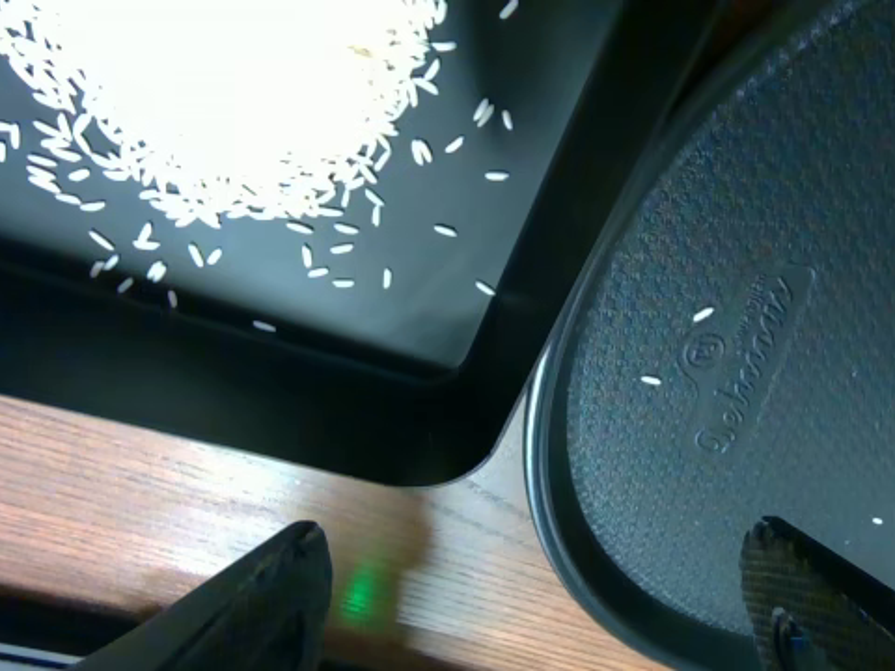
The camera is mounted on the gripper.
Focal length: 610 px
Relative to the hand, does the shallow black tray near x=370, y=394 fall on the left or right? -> left
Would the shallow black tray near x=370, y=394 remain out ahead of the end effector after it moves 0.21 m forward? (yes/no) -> no
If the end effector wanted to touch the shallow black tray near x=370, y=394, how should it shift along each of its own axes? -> left: 0.055 m, down: 0.034 m, forward: 0.101 m
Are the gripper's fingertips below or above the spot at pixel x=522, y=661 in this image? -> above
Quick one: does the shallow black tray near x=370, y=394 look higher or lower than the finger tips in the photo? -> higher
